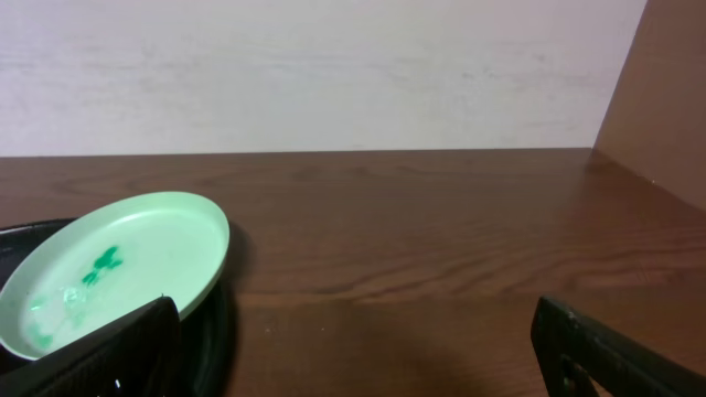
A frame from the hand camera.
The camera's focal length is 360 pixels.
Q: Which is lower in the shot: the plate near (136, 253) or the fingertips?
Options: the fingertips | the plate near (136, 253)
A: the fingertips
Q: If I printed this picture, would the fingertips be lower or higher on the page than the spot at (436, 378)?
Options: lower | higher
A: higher
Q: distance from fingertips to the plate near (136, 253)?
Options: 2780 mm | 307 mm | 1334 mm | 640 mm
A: 307 mm
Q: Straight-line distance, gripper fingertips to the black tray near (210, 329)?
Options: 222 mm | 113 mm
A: 222 mm
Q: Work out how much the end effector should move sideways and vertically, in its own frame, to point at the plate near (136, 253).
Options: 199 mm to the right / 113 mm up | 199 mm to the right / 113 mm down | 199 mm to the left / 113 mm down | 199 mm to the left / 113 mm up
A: 199 mm to the left / 113 mm down
